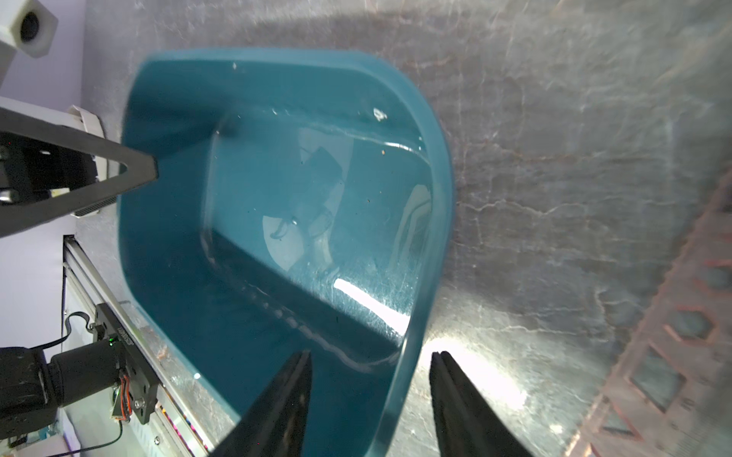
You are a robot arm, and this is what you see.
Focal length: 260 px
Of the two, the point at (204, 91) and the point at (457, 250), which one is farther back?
The point at (204, 91).
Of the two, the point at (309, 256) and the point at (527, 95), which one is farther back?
The point at (309, 256).
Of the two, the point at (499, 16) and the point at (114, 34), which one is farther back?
The point at (114, 34).
